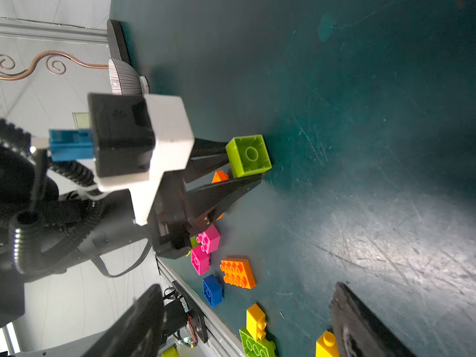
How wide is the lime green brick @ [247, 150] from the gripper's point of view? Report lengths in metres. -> 0.04 metres.
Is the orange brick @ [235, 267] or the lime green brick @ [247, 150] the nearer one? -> The lime green brick.
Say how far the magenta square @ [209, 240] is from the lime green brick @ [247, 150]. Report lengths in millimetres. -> 178 millimetres.
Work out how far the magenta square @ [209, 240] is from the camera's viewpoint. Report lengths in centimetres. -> 33 centimetres.
